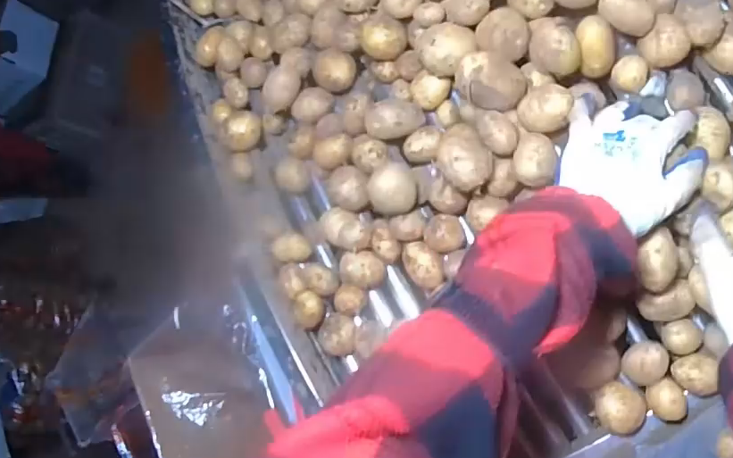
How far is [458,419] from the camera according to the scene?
27.3cm

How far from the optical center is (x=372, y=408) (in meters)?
0.261

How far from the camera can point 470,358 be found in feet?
0.974

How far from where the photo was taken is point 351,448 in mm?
256

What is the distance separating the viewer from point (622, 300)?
0.465 metres

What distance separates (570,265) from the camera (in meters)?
0.330

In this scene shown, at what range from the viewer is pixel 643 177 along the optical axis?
0.390 metres

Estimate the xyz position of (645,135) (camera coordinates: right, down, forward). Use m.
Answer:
(0.220, -0.080, 0.397)

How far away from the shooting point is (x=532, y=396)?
0.523m

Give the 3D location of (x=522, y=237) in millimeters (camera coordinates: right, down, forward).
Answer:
(100, 5, 343)

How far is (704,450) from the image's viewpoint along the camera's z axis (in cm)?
43.0
